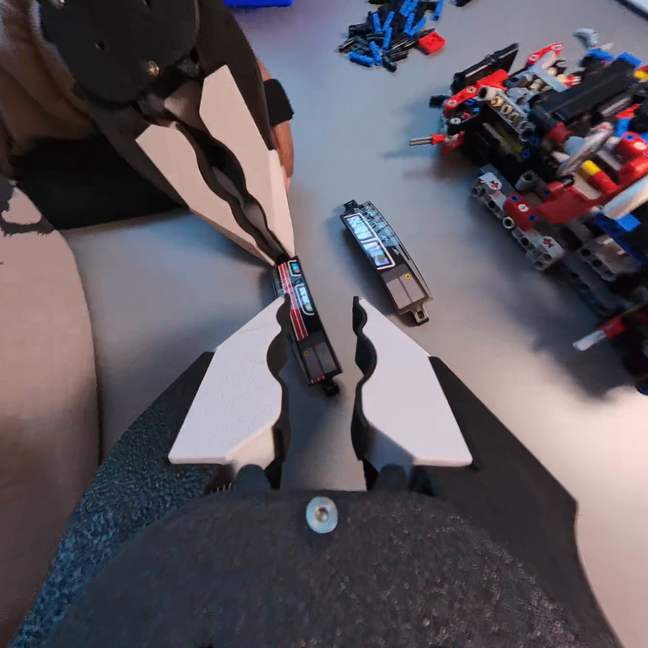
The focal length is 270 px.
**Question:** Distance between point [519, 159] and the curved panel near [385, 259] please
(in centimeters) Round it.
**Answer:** Looks like 11 cm.

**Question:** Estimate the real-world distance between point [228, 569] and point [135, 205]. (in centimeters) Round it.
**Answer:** Somewhere around 26 cm.

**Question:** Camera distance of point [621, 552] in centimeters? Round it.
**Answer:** Looks like 13 cm.

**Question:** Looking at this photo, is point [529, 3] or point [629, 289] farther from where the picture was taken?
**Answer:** My answer is point [529, 3].

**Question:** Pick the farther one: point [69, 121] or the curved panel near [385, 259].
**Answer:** Point [69, 121].

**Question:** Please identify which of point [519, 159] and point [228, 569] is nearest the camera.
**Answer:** That would be point [228, 569].

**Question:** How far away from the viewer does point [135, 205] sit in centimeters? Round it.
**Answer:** I'd estimate 22 cm.

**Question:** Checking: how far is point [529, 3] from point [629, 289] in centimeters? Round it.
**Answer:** Around 27 cm, point to point.

